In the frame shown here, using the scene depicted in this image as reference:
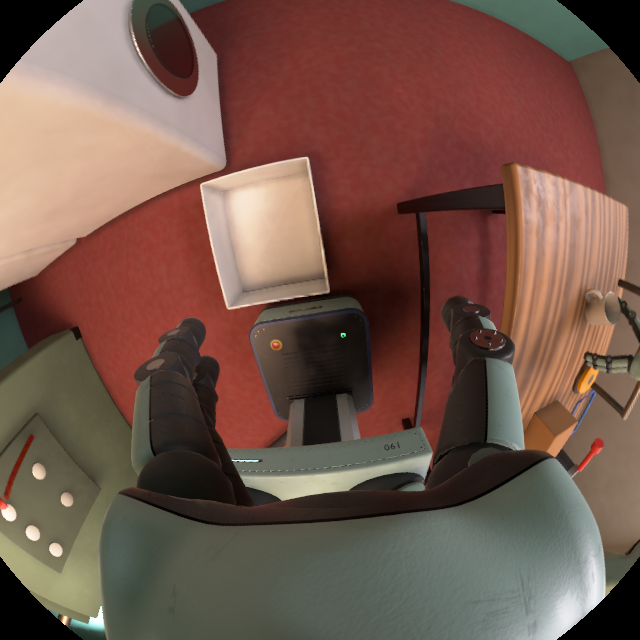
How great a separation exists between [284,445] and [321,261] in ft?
3.91

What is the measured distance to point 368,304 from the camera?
1168 millimetres

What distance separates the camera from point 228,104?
76.3 centimetres

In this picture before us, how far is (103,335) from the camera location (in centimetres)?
120.7

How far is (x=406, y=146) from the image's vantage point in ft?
2.86

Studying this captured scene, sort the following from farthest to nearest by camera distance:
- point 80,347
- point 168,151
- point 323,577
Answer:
point 80,347, point 168,151, point 323,577

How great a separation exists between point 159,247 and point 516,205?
140.7 cm

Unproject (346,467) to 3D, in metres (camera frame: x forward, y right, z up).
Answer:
(0.389, 0.050, -0.276)

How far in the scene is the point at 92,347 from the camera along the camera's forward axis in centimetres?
124.3

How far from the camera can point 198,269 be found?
1.08m

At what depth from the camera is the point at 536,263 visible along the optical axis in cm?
31.7

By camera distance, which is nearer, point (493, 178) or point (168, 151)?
point (168, 151)

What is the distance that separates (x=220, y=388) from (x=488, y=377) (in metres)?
1.51

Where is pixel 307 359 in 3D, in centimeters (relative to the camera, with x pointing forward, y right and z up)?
(97.9, -5.2, -16.3)

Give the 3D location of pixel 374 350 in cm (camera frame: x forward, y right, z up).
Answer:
(126.7, 29.5, -16.5)

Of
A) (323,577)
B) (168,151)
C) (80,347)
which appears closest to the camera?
(323,577)

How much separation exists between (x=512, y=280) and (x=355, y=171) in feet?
2.80

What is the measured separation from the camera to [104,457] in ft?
3.66

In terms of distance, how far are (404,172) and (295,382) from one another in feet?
3.57

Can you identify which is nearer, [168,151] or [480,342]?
[480,342]

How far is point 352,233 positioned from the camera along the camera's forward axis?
1.04m

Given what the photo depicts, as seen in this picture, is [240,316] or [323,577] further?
[240,316]

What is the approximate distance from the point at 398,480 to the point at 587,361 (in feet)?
1.79
